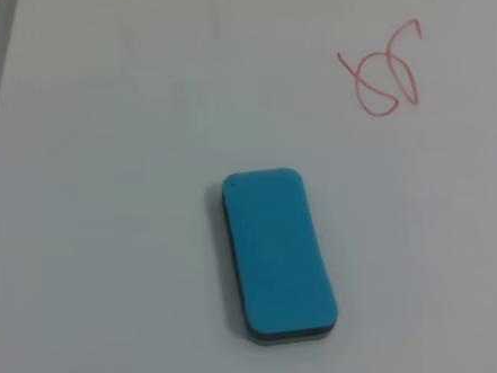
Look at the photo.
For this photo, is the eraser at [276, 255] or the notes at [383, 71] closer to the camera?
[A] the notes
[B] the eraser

[B]

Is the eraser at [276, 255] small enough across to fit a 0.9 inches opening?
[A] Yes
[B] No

[B]

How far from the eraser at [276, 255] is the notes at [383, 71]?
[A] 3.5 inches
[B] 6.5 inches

[B]

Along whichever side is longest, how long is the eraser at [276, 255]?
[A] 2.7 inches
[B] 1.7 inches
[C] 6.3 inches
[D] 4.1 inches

[D]

